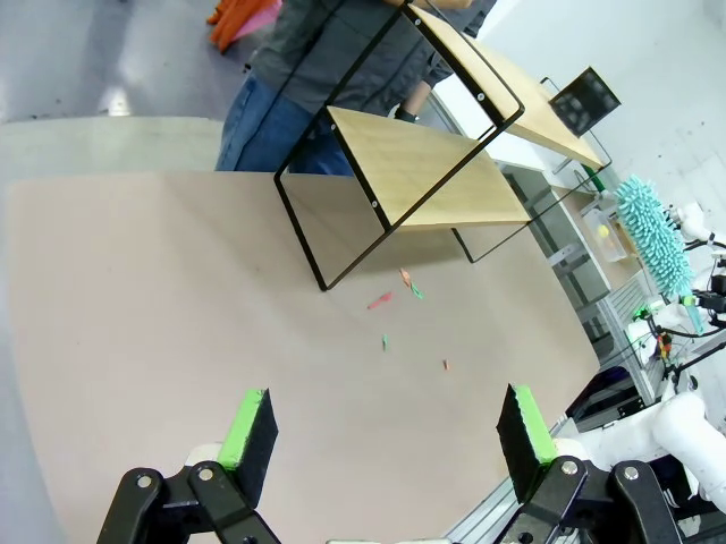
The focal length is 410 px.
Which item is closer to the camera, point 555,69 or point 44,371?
point 44,371

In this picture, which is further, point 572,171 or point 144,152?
point 572,171

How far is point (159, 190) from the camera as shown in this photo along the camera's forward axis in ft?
1.673

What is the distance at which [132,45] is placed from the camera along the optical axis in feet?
5.718

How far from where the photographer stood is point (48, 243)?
37.9 cm

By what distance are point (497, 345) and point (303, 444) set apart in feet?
1.566

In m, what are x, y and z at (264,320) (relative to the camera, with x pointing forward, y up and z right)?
(0.515, -0.034, -0.138)

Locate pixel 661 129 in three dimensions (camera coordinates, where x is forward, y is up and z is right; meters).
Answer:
(3.062, 1.603, 2.839)

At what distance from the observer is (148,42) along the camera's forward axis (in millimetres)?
1825

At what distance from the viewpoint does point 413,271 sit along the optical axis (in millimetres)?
744

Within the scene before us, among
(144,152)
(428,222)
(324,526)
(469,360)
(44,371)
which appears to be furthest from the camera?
(144,152)

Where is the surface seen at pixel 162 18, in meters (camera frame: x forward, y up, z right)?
(2.003, 1.804, -1.368)

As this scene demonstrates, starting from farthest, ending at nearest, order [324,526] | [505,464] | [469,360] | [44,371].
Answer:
[469,360]
[505,464]
[324,526]
[44,371]

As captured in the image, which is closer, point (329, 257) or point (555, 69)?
point (329, 257)

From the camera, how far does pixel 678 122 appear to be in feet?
9.575

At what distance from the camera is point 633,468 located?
8.5 cm

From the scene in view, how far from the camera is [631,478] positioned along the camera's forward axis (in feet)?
0.267

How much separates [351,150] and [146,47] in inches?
86.57

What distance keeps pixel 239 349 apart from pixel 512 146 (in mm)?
1509

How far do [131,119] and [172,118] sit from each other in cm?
21.9

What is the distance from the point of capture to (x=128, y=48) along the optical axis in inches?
67.60

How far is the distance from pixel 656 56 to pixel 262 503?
468.0 cm

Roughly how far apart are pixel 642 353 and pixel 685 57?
127.99 inches
